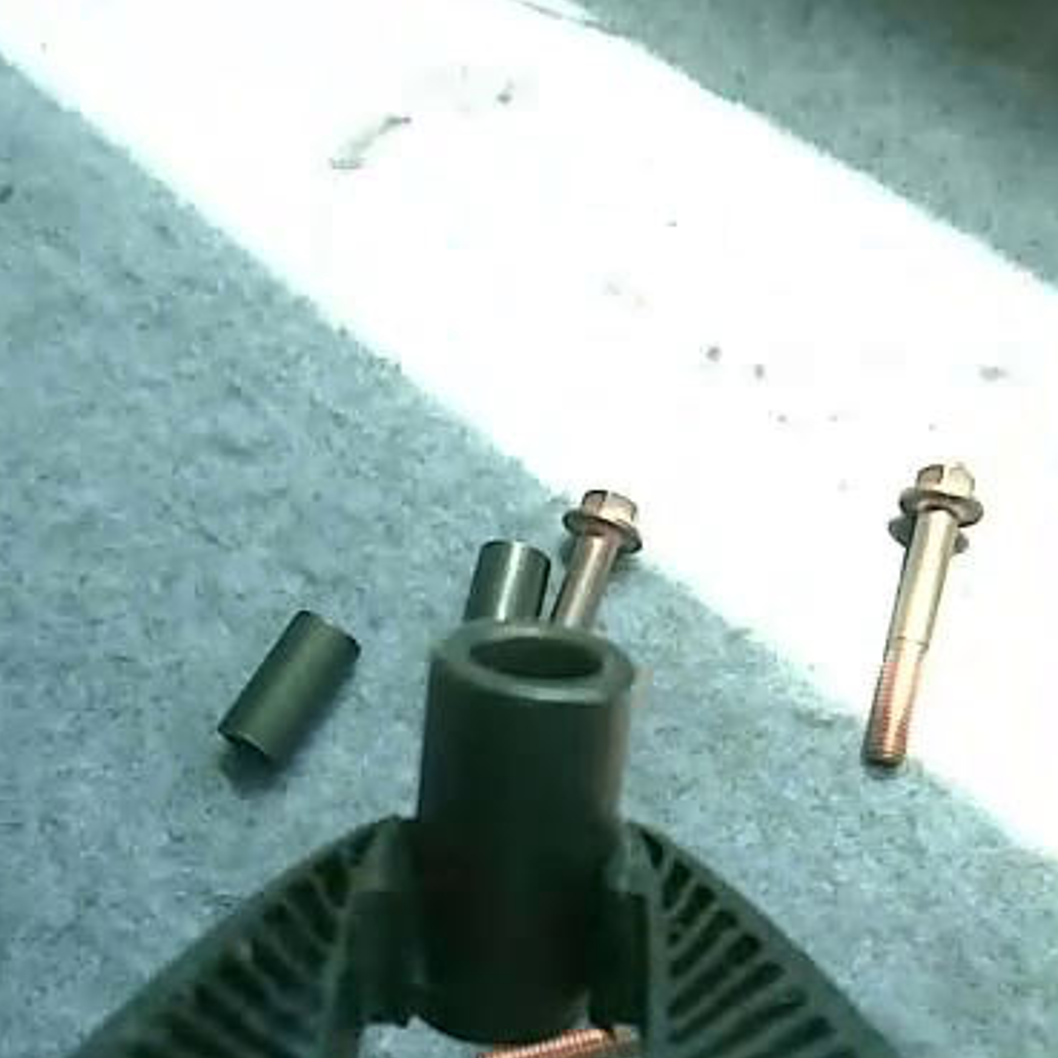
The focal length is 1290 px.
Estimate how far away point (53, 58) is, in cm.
37.5
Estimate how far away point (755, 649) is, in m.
0.31
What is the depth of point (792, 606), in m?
0.32
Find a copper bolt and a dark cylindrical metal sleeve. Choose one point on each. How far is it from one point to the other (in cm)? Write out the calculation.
Copper bolt: at (944, 503), depth ≈ 31.3 cm
Dark cylindrical metal sleeve: at (288, 695), depth ≈ 29.3 cm
Difference across the image ≈ 16.1 cm
Depth difference = 31.3 − 29.3 = 2.0 cm
Distance = √(difference across the image² + depth difference²) = √(16.1² + 2.0²) = 16.2 cm
